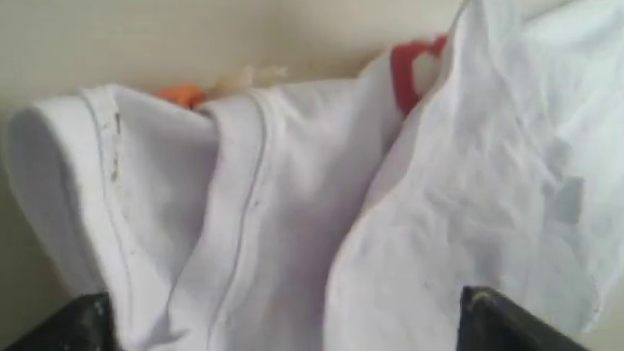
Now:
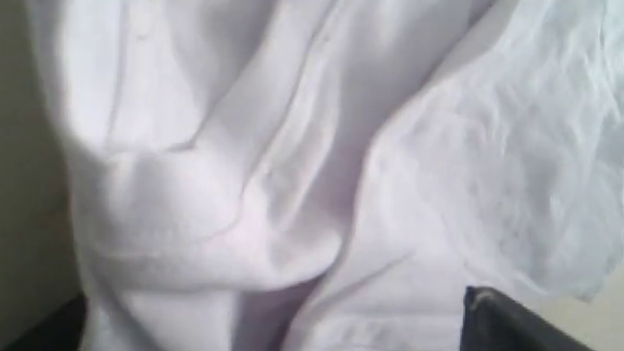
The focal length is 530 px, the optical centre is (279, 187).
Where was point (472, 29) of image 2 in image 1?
[387, 154]
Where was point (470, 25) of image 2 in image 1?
[385, 151]
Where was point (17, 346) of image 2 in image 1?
on the gripper
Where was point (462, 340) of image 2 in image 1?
on the gripper
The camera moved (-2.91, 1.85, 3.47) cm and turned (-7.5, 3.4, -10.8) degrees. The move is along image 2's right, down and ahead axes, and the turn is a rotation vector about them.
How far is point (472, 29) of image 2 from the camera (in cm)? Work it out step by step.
In image 1: (387, 154)
Lens distortion: small
Without the rotation = (387, 154) rotated by (7.5, -3.4, 10.8) degrees = (367, 103)
Disparity in x = 367 - 472 = -105 px
Pixels from centre = 367 - 279 = 88 px
Depth = (focal length · move right - pixels from centre · move ahead) / disparity = (530 · (-2.91) - 88 · 3.47) / (-105) = (-1542.3 - 305.36) / (-105) = -1847.66 / (-105) = 17.6 cm
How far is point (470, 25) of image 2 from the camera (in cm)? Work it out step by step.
In image 1: (385, 151)
Lens distortion: small
Without the rotation = (385, 151) rotated by (7.5, -3.4, 10.8) degrees = (366, 99)
Disparity in x = 366 - 470 = -104 px
Pixels from centre = 366 - 279 = 87 px
Depth = (focal length · move right - pixels from centre · move ahead) / disparity = (530 · (-2.91) - 87 · 3.47) / (-104) = (-1542.3 - 301.89) / (-104) = -1844.19 / (-104) = 17.7 cm
